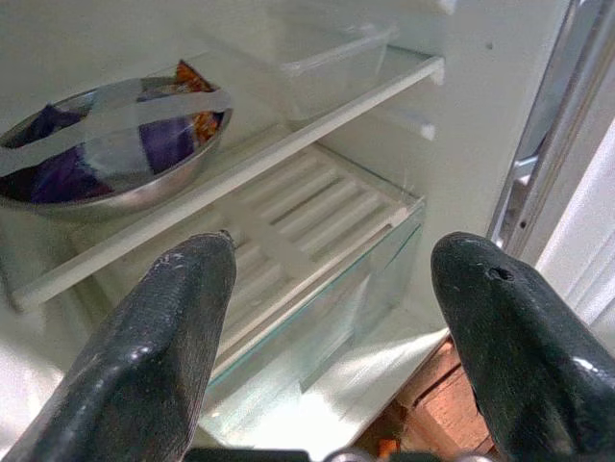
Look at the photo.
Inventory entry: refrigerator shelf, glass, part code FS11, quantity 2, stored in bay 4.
**Question:** Estimate the camera's range to the point at <358, 97>. (in inches)
**Answer:** 12.7 inches

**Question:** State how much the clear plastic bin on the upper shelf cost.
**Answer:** Can't tell from the photo.

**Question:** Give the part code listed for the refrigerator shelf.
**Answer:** FS11

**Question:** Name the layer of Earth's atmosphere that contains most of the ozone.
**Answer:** The stratosphere

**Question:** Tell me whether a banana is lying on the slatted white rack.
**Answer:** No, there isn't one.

**Question:** Work out how far the steel bowl at pixel <106, 144> is from the point at <318, 153>. (in inches)
**Answer:** 12.1 inches

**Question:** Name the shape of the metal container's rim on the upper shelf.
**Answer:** Round

**Question:** distance from camera to the steel bowl at pixel <106, 144> (inches)?
**Answer:** 10.2 inches

